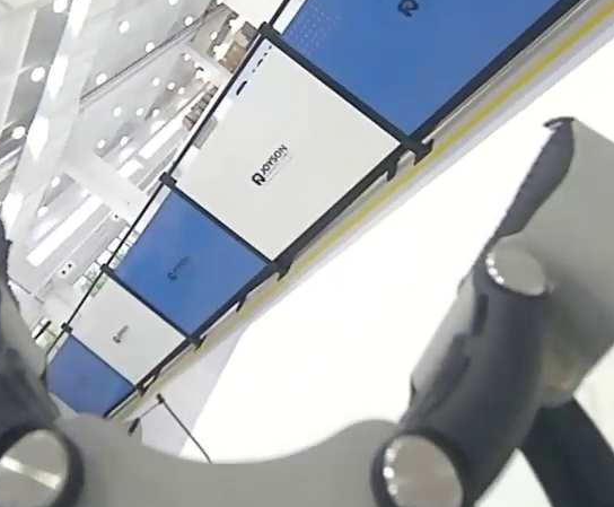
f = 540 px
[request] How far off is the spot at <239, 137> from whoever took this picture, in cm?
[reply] I'd estimate 303.6 cm.
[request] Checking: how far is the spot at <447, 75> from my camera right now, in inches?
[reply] 95.7 in, roughly.
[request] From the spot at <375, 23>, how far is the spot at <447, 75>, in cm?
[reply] I get 42.8 cm.
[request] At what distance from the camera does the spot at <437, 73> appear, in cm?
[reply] Estimated at 244.0 cm.
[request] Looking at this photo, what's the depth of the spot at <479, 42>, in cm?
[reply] Roughly 227.9 cm.
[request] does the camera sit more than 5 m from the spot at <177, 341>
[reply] no
